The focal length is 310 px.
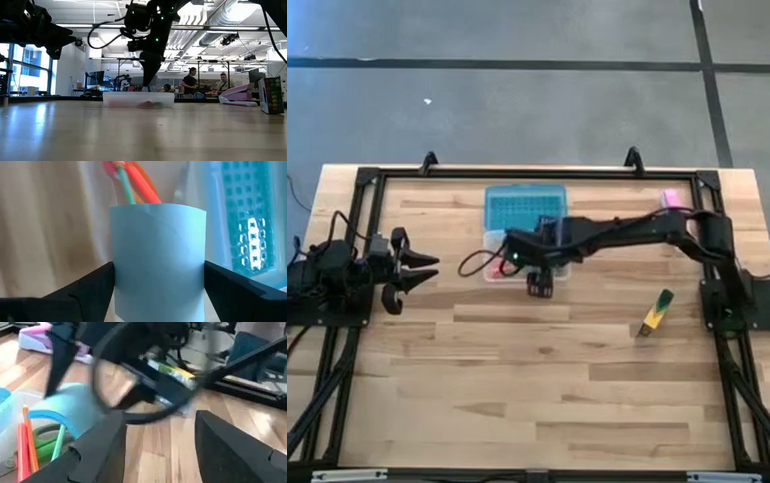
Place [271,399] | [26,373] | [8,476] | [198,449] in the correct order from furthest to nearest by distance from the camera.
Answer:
[271,399] > [26,373] > [8,476] > [198,449]

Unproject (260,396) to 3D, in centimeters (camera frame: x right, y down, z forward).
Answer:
(28.9, -1.6, 76.4)

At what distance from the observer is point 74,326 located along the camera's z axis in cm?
32.0

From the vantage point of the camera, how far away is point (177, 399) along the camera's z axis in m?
0.318

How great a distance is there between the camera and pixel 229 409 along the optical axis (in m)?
0.673

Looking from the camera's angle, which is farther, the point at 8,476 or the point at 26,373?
the point at 26,373

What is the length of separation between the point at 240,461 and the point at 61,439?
332mm

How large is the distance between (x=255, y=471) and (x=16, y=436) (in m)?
0.366

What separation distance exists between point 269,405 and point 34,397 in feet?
1.879

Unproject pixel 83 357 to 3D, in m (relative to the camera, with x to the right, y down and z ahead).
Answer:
(-0.136, -0.103, 0.691)

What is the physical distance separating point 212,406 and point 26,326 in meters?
0.503

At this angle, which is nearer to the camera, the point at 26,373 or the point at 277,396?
the point at 26,373

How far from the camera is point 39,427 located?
39.4 centimetres

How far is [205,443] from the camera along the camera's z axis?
9.4 centimetres

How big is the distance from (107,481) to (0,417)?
0.363m

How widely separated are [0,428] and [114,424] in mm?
341

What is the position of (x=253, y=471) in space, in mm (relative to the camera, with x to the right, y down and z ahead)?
(23, 14, 67)

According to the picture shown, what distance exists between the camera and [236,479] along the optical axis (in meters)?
0.075

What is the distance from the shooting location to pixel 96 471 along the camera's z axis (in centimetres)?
6.5

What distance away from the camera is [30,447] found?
0.339 meters

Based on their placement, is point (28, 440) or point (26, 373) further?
point (26, 373)

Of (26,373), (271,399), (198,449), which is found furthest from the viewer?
(271,399)

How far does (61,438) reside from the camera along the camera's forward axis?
1.244ft
